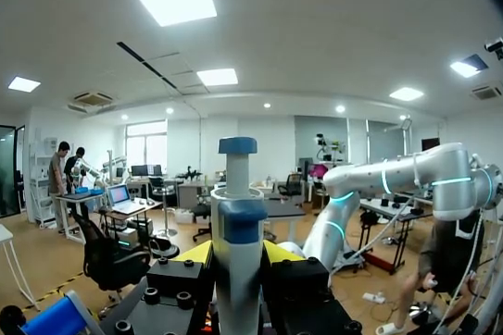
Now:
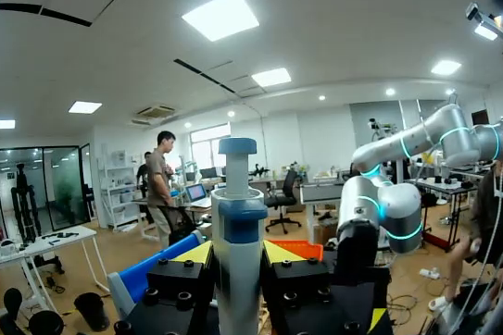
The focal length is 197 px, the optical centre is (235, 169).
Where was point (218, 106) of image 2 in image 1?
[157, 101]
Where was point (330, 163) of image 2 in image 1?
[266, 173]
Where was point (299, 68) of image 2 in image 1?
[248, 71]
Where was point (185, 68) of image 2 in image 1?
[128, 53]
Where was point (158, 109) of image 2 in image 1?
[96, 96]
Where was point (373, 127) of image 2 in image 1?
[320, 143]
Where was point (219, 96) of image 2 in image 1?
[159, 90]
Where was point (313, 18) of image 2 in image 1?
[279, 19]
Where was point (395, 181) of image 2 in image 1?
hidden
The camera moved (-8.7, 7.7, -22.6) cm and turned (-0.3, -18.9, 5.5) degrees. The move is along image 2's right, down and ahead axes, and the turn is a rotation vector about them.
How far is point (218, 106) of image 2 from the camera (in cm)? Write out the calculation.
Match in image 1: (157, 101)
Lens distortion: too large to triangulate
Depth by eye ≈ 436.3 cm
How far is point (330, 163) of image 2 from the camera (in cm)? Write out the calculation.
Match in image 1: (266, 173)
Lens distortion: too large to triangulate
Depth by eye ≈ 493.1 cm
